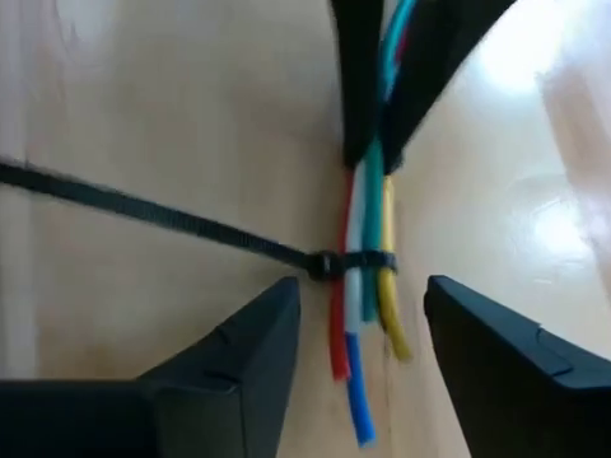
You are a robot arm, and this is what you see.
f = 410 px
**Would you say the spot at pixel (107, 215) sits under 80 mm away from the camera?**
No.

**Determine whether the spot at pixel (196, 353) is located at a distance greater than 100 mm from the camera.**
No.

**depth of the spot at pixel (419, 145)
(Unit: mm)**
138 mm.

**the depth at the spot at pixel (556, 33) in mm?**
171 mm.

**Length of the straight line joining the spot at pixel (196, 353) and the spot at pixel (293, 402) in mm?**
54 mm.

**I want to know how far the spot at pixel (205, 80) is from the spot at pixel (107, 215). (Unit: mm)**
50 mm.

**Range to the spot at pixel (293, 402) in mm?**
110 mm.

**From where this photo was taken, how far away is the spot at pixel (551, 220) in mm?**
140 mm.

